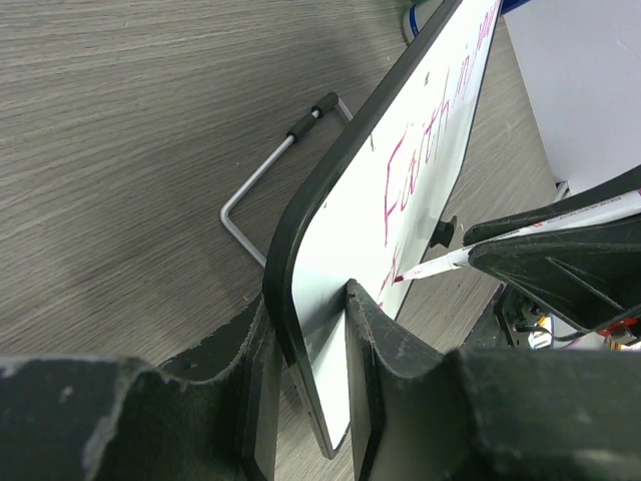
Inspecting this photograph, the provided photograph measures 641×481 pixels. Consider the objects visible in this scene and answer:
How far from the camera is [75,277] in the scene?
0.182 m

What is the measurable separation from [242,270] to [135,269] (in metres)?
0.063

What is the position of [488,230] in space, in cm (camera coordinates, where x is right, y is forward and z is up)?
(9.2, 21.6, 0.6)

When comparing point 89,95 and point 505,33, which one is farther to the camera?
point 505,33

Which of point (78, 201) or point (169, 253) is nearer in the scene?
point (78, 201)

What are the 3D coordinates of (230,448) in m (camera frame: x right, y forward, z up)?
(-0.015, 0.063, -0.033)

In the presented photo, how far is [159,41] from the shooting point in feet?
0.742

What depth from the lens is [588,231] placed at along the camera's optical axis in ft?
0.620

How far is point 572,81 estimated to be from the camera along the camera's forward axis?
62.2 centimetres

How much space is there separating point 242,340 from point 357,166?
58 millimetres

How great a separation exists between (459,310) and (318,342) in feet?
1.022

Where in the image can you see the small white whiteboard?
[441, 151]

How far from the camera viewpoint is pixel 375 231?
0.158 m

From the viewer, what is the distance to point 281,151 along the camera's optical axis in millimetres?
274

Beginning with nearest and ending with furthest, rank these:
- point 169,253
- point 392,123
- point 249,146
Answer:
point 392,123 < point 169,253 < point 249,146

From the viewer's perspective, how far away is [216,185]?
238mm

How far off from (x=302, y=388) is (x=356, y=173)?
0.079 meters

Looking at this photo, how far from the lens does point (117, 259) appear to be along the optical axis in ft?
0.640
